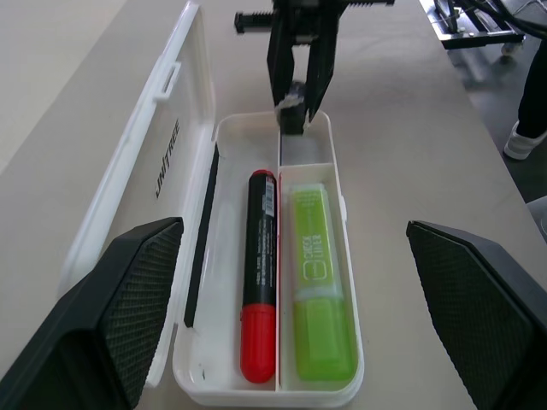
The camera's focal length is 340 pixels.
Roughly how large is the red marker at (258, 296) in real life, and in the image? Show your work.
True span ≈ 12.1 cm
Endpoints: (257, 382), (261, 170)
Apparent span = √((261 − 257)² + (382 − 170)²) = 212 px
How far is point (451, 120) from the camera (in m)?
0.261
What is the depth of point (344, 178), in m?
0.233
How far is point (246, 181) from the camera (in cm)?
23.5
